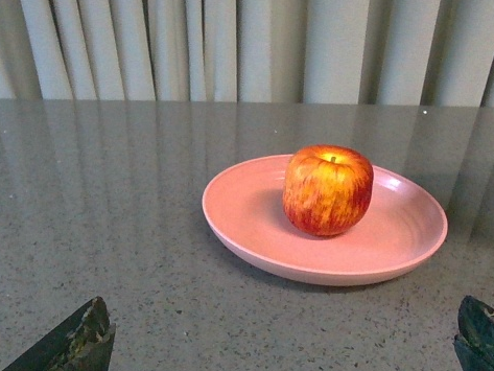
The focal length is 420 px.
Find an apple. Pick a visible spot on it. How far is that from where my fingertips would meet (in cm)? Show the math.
Where the fingertips would meet: at (275, 302), depth ≈ 10.2 cm
Apple: at (328, 183), depth ≈ 29.7 cm
Ahead = object depth - fingertip depth = 29.7 - 10.2 = 19.5 cm
Right of the fingertips ≈ 5.5 cm
Down from the fingertips ≈ -4.4 cm
Total distance = sqrt(ahead^2 + right^2 + down^2) = sqrt(19.5^2 + 5.5^2 + (-4.4)^2) = 20.7 cm
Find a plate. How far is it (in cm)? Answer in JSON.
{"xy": [402, 229], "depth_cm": 34.3}
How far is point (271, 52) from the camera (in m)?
0.671
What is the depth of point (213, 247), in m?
0.328
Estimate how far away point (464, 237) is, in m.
0.349
